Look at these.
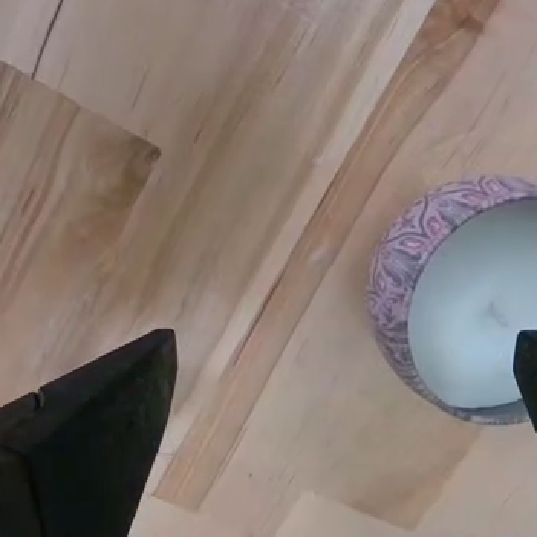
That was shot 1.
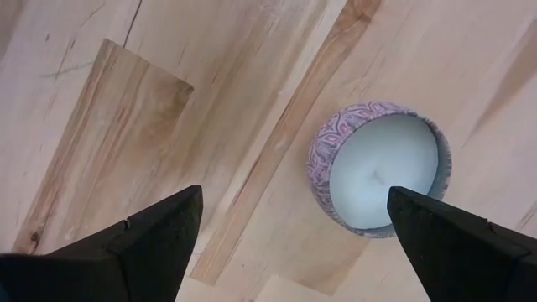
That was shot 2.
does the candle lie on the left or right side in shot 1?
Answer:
right
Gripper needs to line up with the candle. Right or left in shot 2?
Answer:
right
